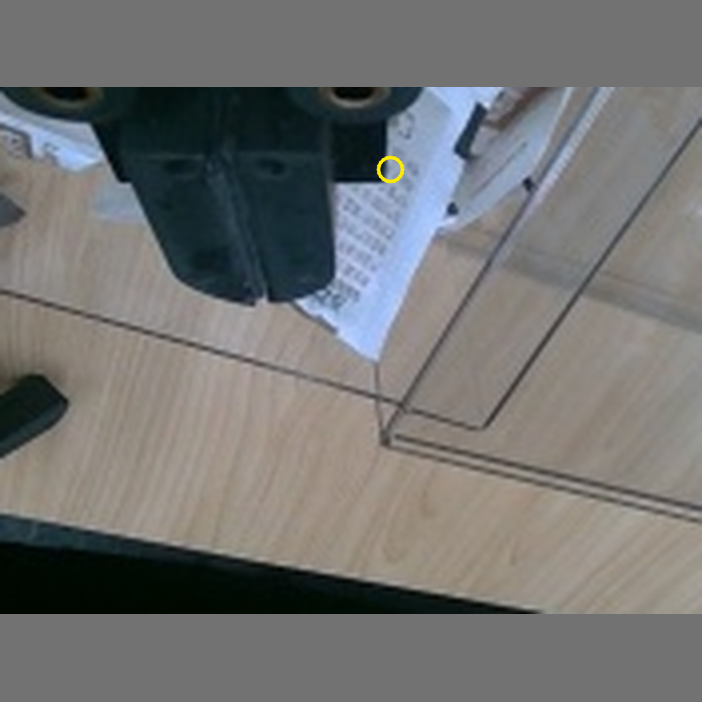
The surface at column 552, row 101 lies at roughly 22.3 centimetres from the camera.
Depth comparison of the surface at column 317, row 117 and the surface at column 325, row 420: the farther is the surface at column 325, row 420.
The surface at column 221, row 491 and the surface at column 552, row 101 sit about 26.9 centimetres from each other.
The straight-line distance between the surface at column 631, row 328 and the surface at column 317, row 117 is 28.6 centimetres.
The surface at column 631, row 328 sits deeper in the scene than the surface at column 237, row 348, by 11.4 centimetres.
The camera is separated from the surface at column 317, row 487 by 42.6 centimetres.
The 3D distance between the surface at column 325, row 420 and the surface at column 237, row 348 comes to 17.1 centimetres.
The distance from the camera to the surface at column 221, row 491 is 42.5 centimetres.
